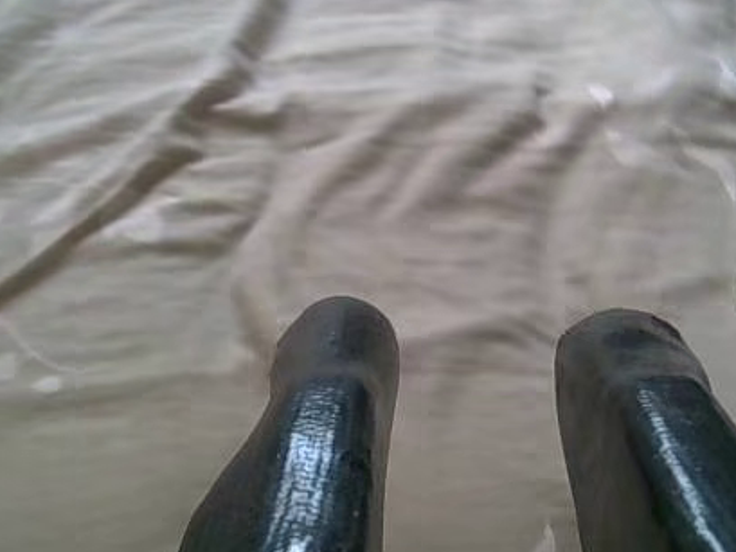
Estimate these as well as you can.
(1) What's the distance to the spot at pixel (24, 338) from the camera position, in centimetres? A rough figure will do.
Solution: 31 cm
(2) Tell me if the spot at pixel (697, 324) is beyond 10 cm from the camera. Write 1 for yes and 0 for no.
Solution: 1
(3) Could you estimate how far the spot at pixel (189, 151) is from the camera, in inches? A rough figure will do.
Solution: 15 in
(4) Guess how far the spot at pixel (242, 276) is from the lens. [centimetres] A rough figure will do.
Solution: 32 cm
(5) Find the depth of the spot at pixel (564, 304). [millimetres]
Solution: 305 mm
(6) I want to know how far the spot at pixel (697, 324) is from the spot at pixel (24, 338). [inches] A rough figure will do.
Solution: 11 in
